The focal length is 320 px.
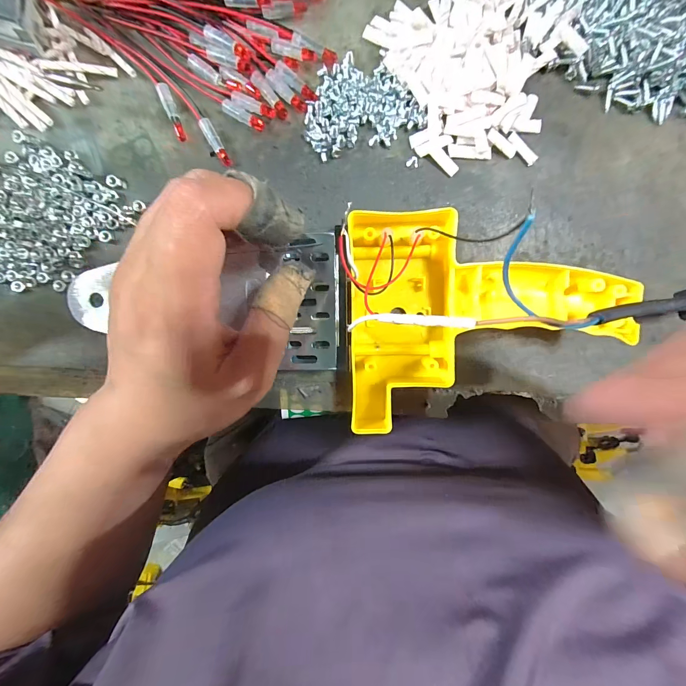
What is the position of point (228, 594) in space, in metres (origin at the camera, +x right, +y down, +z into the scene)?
(-0.049, 0.107, 0.136)

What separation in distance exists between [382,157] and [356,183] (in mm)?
23

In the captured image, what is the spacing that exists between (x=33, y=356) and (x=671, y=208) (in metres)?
0.411

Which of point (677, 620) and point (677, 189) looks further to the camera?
point (677, 189)

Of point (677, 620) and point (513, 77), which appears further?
point (513, 77)

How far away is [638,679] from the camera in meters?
0.109

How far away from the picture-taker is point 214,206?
101 mm

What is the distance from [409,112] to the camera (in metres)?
0.188

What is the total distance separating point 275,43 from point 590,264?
23.2 cm

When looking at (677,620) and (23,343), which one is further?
(23,343)

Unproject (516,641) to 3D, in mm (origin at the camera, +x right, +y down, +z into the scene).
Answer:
(61, 106, 113)

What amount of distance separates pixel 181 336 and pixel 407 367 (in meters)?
0.134

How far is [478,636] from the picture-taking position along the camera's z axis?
0.382ft

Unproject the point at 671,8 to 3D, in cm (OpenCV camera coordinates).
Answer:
(18.3, -18.6, 17.7)

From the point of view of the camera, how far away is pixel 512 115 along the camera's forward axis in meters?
0.191

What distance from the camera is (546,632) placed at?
115mm

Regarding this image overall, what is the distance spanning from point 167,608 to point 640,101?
371mm

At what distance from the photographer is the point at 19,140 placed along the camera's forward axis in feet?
0.600

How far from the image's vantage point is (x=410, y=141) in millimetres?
193

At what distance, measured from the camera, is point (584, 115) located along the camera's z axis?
195mm

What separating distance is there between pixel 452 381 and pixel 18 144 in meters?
0.283
